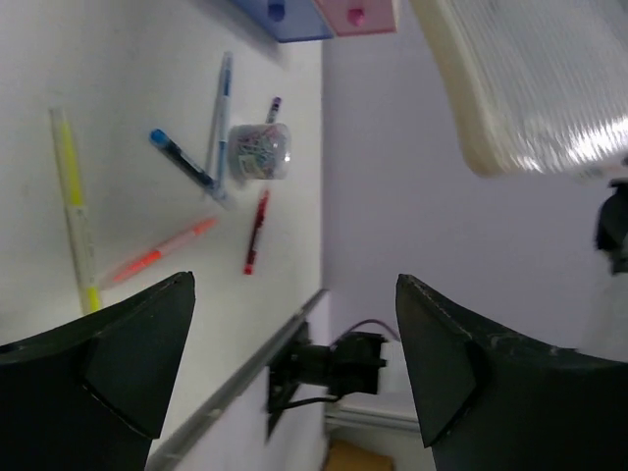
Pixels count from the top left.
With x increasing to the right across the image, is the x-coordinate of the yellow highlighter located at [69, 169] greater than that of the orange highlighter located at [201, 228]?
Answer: no
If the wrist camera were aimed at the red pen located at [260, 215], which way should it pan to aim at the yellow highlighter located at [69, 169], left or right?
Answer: left
